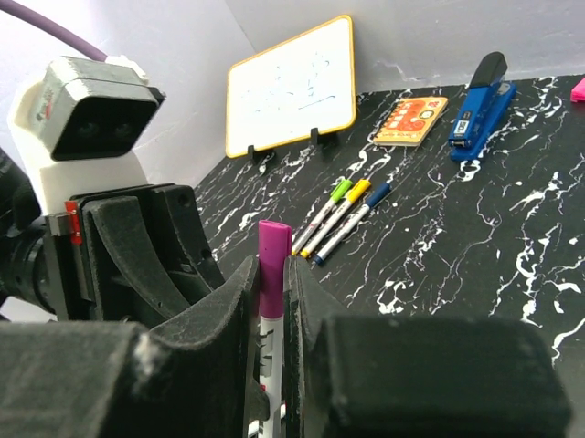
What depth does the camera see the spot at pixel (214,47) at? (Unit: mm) Around 805mm.
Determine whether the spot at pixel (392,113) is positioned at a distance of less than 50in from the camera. Yes.
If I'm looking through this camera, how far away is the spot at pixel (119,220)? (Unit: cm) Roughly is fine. Around 16cm.
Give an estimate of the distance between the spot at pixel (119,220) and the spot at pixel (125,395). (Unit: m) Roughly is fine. Around 0.15m.
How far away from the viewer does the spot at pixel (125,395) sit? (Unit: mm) Around 30mm.
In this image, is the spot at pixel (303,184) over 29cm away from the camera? Yes.
